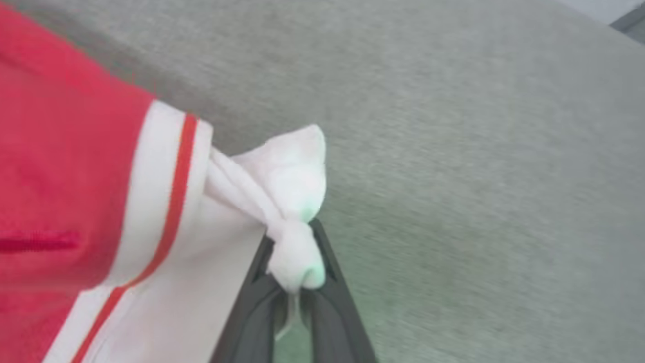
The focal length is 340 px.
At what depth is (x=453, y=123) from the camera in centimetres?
17.8

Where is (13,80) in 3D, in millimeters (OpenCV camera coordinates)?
(-114, -37, 110)

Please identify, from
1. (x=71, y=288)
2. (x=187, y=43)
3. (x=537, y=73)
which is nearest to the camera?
(x=71, y=288)

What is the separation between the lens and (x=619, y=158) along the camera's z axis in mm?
206

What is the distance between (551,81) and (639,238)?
0.318 feet

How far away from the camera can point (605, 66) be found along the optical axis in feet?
0.735

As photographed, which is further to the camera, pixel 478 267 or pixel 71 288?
pixel 478 267

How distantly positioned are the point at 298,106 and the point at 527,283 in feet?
0.441

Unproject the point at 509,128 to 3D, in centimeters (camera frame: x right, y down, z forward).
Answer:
(9.7, -2.8, 18.7)

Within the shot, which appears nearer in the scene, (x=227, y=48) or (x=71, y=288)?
(x=71, y=288)

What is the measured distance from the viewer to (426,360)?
0.151 m

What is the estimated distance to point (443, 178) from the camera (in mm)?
169

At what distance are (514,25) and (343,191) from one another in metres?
0.153

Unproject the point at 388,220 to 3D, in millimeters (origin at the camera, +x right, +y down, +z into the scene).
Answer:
(29, 17, 157)

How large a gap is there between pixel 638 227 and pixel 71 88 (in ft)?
0.929

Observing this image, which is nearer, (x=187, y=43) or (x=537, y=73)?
(x=187, y=43)

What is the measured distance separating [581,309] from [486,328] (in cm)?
5.4

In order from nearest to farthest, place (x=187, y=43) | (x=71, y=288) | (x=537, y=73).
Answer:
(x=71, y=288) → (x=187, y=43) → (x=537, y=73)

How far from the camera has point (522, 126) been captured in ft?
0.624

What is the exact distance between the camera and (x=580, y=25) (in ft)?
0.748

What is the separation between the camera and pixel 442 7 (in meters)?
0.198

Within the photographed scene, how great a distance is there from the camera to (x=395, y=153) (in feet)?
0.541

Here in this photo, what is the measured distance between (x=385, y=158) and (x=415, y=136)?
21mm
